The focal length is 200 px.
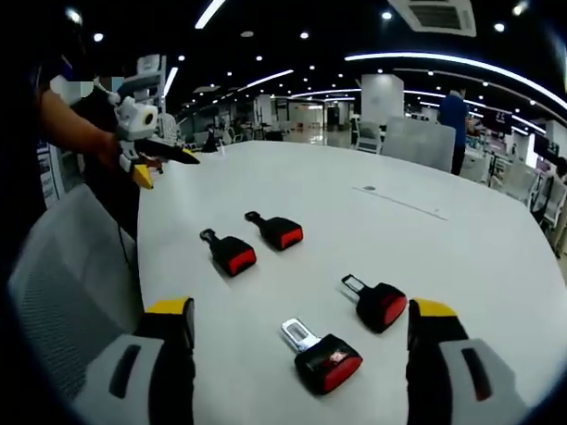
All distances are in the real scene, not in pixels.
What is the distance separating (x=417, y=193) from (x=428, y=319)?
57.5cm

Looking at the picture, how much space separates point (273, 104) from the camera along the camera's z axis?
592.2cm

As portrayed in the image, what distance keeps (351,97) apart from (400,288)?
6603 mm

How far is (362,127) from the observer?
106.07 inches

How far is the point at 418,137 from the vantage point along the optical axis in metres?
0.86

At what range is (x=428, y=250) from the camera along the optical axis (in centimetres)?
27.6

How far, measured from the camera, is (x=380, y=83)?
12.150 feet

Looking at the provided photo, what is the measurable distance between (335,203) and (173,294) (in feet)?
1.29

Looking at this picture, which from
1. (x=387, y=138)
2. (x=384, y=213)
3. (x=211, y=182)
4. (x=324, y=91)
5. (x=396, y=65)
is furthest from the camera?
(x=324, y=91)

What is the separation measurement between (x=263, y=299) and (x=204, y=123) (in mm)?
6824

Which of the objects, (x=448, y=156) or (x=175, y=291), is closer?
(x=175, y=291)

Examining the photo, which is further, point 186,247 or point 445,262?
point 186,247

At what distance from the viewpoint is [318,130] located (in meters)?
5.83

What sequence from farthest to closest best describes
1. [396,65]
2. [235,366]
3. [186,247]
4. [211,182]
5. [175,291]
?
[396,65] → [211,182] → [186,247] → [175,291] → [235,366]

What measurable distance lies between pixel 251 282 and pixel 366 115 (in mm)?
5212

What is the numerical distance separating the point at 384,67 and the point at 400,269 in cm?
556.8

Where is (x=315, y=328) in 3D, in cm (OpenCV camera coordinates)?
(3.4, 12.7, 18.6)

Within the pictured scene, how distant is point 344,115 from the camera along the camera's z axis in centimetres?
547.6

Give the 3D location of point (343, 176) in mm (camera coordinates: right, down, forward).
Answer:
(208, -128, 657)

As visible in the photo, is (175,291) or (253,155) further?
(253,155)

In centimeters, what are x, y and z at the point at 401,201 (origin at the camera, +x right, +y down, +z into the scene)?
(31.6, -3.2, 45.9)

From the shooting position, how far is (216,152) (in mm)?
1394

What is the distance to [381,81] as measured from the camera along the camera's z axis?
144.02 inches
